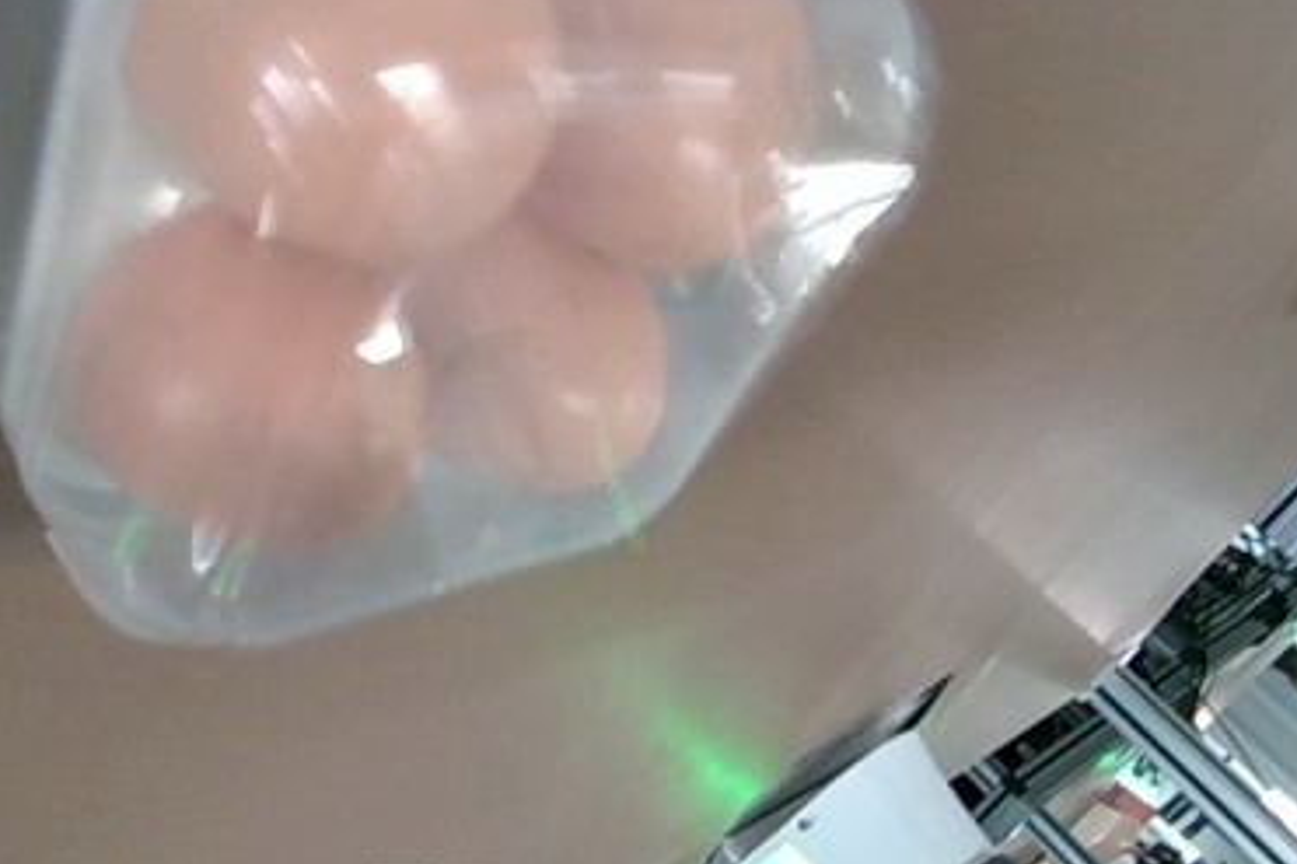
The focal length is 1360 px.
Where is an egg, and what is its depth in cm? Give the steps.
Location: (246, 390)
Edge pixels: (70, 319), (417, 459)
Apparent size = sqrt((417 - 70)**2 + (459 - 319)**2) = 374 px
Real size ~ 4.3 cm
Depth = focal length * real size / apparent size = 1360 * 4.3 / 374 = 15.6 cm
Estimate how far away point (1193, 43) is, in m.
0.392
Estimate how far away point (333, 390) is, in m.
0.157
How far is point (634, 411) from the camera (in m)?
0.192
